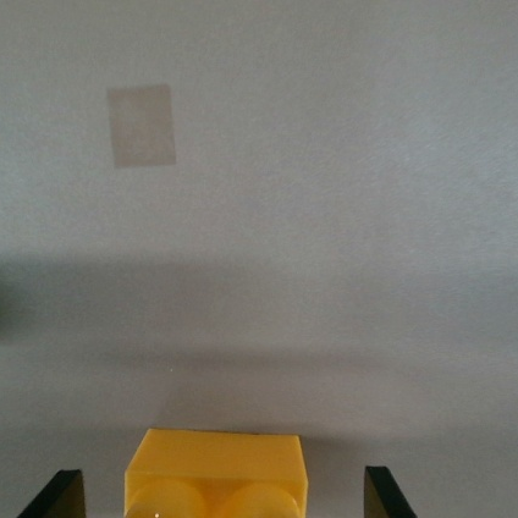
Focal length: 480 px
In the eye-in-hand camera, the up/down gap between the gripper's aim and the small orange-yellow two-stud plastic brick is 0.6 centimetres down.
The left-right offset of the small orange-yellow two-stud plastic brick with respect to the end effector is 0.2 centimetres left.
